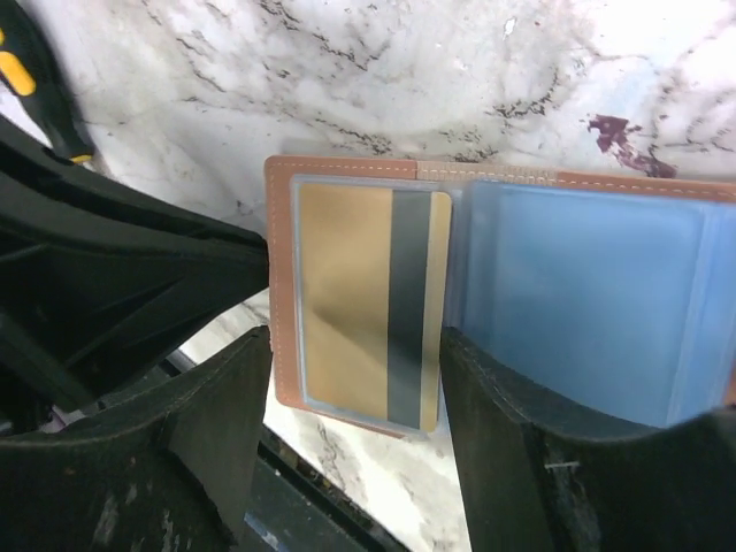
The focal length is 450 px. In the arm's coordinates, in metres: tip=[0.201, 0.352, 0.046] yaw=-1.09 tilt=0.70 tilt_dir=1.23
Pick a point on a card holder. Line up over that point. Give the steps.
Card holder: at (280, 242)
Where the gripper would land: (371, 324)
Gap right in the image ≈ -0.038 m
Gap up in the image ≈ 0.025 m
Image right, in the arm's axes = (cos(yaw), sin(yaw)) = (cos(-1.09), sin(-1.09)) = (0.462, -0.887)
Image up, in the arm's axes = (-sin(yaw), cos(yaw)) = (0.887, 0.462)
Move = gap right · image right + gap up · image up = -0.038 · (0.462, -0.887) + 0.025 · (0.887, 0.462) = (0.005, 0.045) m
Goal = tip + move = (0.201, 0.352) + (0.005, 0.045) = (0.206, 0.397) m
Length of the move = √(0.005² + 0.045²) = 0.045 m
Lined up before the move (within 0.02 m)? 0.045 ≥ 0.02, so no
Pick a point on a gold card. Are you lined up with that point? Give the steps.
Gold card: at (345, 299)
Where the gripper would land: (371, 324)
Gap right in the image ≈ -0.011 m
Gap up in the image ≈ 0.008 m
Image right, in the arm's axes = (cos(yaw), sin(yaw)) = (cos(-1.09), sin(-1.09)) = (0.462, -0.887)
Image up, in the arm's axes = (-sin(yaw), cos(yaw)) = (0.887, 0.462)
Move = gap right · image right + gap up · image up = -0.011 · (0.462, -0.887) + 0.008 · (0.887, 0.462) = (0.002, 0.013) m
Goal = tip + move = (0.201, 0.352) + (0.002, 0.013) = (0.203, 0.365) m
Length of the move = √(0.002² + 0.013²) = 0.013 m
Lined up (within 0.02 m)? 0.013 < 0.02, so yes
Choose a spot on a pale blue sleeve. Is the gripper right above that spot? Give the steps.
Pale blue sleeve: at (587, 299)
Where the gripper would land: (371, 324)
Gap right in the image ≈ 0.066 m
Gap up in the image ≈ 0.022 m
Image right, in the arm's axes = (cos(yaw), sin(yaw)) = (cos(-1.09), sin(-1.09)) = (0.462, -0.887)
Image up, in the arm's axes = (-sin(yaw), cos(yaw)) = (0.887, 0.462)
Move = gap right · image right + gap up · image up = 0.066 · (0.462, -0.887) + 0.022 · (0.887, 0.462) = (0.050, -0.048) m
Goal = tip + move = (0.201, 0.352) + (0.050, -0.048) = (0.251, 0.304) m
Length of the move = √(0.050² + (-0.048)²) = 0.069 m
Lined up (within 0.02 m)? 0.069 ≥ 0.02, so no
